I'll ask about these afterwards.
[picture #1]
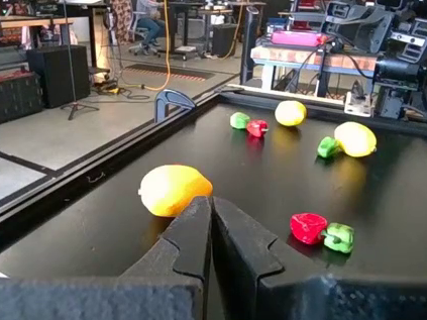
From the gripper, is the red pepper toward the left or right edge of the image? Right.
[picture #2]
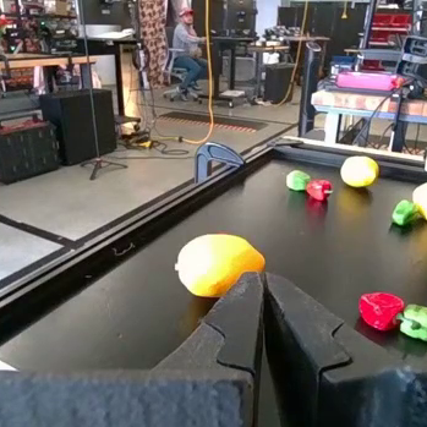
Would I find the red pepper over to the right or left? Right.
